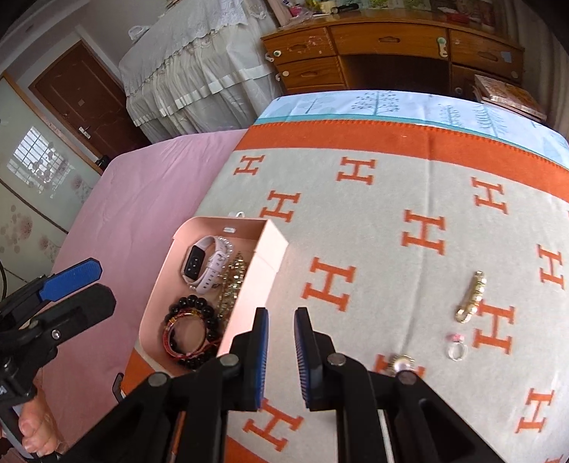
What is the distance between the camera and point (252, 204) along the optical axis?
31.5 cm

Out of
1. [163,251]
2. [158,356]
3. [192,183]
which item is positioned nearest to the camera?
[158,356]

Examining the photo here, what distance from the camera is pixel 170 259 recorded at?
0.864 feet

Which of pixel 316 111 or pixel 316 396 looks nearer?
pixel 316 396

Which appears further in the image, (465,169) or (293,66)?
(293,66)

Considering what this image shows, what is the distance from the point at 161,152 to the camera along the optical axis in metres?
0.920

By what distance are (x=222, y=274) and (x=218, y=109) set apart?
1.344 m

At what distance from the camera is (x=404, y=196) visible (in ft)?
0.770

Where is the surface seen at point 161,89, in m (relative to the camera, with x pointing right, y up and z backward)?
(-0.842, 1.022, -1.263)

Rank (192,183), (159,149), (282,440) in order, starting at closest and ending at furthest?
(282,440), (192,183), (159,149)

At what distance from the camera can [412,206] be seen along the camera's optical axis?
0.225 meters

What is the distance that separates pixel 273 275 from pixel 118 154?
318.9 centimetres

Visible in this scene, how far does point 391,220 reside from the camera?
0.742 ft

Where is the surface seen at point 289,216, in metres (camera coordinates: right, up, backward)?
(0.005, 0.018, -0.280)

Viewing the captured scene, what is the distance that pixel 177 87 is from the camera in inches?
47.04

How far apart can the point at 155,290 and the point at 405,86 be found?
1.322 metres

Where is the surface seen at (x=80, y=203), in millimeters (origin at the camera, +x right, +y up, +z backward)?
(-2078, 356, -1718)

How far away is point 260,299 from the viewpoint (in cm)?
22.0

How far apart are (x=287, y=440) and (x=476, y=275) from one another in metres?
0.231

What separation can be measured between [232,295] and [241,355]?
167 millimetres

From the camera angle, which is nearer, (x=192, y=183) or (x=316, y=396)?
(x=316, y=396)

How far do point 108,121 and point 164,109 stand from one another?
164.0 cm

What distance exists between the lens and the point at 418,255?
19.7cm
